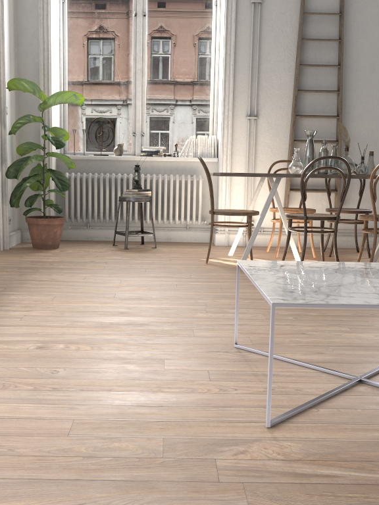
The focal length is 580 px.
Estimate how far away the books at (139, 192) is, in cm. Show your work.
Edge pixels: (124, 192), (151, 192)
Physical size ≈ 28.1 cm
Apparent size = 151 - 124 = 27 px
Distance = focal length * physical size / apparent size = 580 * 28.1 / 27 = 603.6 cm
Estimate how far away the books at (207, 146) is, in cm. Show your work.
Edge pixels: (208, 136), (207, 157)
Physical size ≈ 24.0 cm
Apparent size = sqrt((208 - 207)^2 + (157 - 136)^2) = 21 px
Distance = focal length * physical size / apparent size = 580 * 24.0 / 21 = 662.9 cm
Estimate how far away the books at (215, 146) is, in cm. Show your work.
Edge pixels: (215, 135), (217, 157)
Physical size ≈ 25.0 cm
Apparent size = sqrt((217 - 215)^2 + (157 - 135)^2) = 22 px
Distance = focal length * physical size / apparent size = 580 * 25.0 / 22 = 659.1 cm
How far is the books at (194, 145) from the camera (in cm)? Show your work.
Edge pixels: (195, 136), (193, 157)
Physical size ≈ 23.9 cm
Apparent size = sqrt((195 - 193)^2 + (157 - 136)^2) = 21 px
Distance = focal length * physical size / apparent size = 580 * 23.9 / 21 = 660.1 cm
